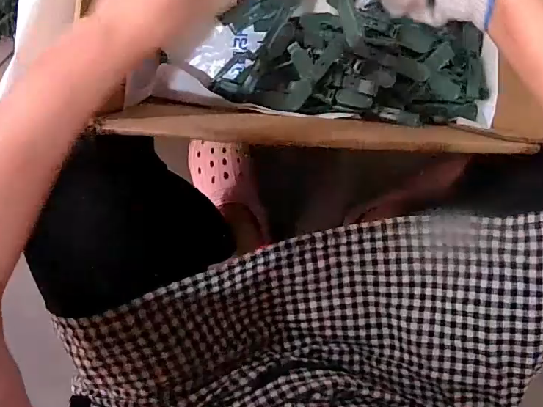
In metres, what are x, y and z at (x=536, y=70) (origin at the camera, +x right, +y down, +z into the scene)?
(0.183, -0.086, 0.263)

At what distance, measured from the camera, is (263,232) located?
0.737 m

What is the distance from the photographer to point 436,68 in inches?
19.27

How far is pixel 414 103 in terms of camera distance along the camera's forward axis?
0.500 m

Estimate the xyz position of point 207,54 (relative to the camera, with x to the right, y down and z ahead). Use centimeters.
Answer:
(-8.1, -18.4, 53.7)

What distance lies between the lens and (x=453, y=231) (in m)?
0.384

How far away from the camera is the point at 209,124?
40.1 cm

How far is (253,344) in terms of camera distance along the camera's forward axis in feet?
1.373

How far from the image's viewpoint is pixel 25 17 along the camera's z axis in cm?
36.0

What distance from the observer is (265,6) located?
0.523m

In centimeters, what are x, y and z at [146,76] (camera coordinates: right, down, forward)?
(-14.5, -14.1, 48.8)

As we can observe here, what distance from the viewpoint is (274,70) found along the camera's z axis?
53.2 centimetres
